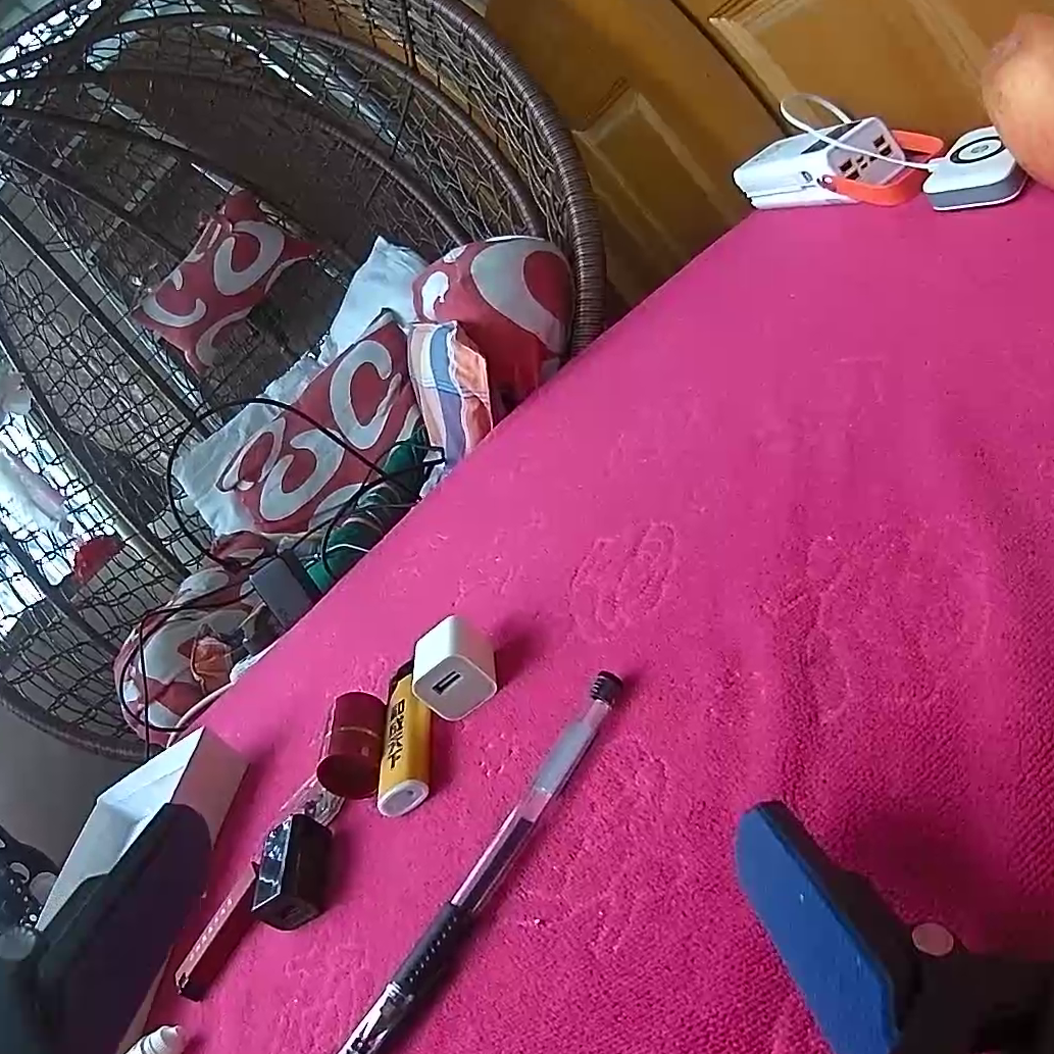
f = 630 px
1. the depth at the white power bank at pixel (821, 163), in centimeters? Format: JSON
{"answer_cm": 27.2}
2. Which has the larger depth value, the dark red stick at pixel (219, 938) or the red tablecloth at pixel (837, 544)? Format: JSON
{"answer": "dark red stick"}
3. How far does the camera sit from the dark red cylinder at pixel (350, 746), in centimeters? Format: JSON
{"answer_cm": 25.1}
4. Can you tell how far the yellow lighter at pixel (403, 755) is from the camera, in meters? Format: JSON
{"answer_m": 0.237}
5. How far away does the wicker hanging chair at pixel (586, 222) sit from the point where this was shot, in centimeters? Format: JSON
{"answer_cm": 43.7}
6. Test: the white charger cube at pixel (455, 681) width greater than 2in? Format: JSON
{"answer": false}
